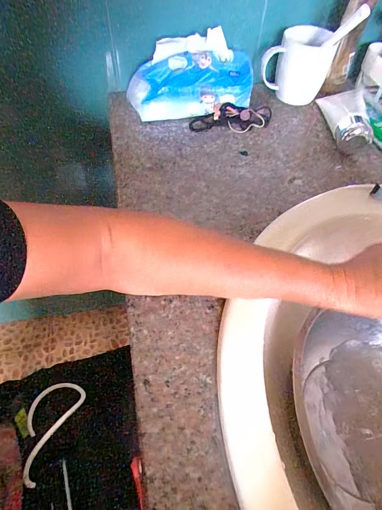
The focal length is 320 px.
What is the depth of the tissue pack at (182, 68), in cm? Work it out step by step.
Endpoints: (126, 93), (252, 68)
Actual size ≈ 20.9 cm
Size in the image = √((252 - 126)² + (93 - 68)²) = 128 px
Distance from the camera = focal length · actual size / size in the image = 320 · 20.9 / 128 = 52.2 cm
